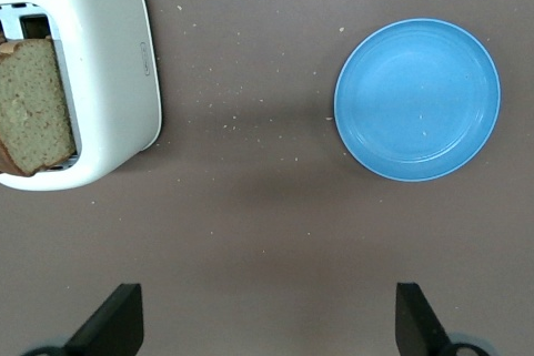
Find the true width of the blue plate. In millimeters, please. Answer in JSON. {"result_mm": 199}
Which lies at a shorter distance from the camera: the tan bread slice @ [17, 94] or the blue plate? Answer in JSON. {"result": "tan bread slice"}
Distance, the tan bread slice @ [17, 94] to the blue plate @ [419, 92], in millimeters? Answer in JSON. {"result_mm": 419}
